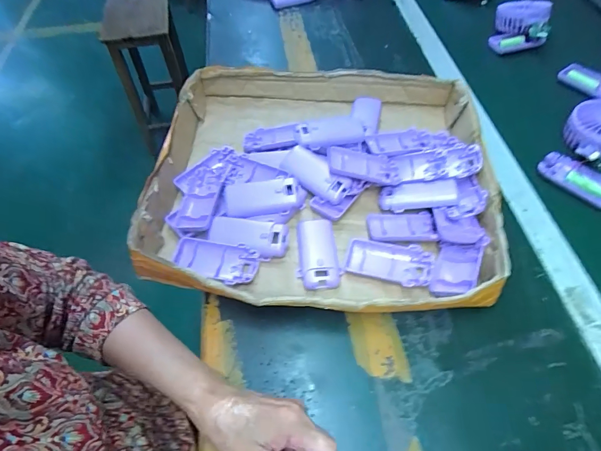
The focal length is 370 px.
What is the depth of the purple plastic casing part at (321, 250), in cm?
43.2
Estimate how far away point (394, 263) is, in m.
0.411
